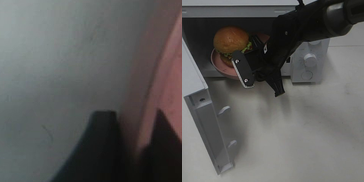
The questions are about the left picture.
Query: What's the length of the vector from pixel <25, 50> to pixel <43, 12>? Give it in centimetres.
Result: 1.8 centimetres
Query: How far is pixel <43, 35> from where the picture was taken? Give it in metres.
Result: 0.200 metres
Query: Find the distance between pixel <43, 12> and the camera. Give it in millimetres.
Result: 197 millimetres
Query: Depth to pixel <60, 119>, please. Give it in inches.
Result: 8.7 inches
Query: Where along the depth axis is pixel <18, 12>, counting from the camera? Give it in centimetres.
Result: 19.1 centimetres
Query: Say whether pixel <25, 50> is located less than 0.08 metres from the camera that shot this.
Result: No
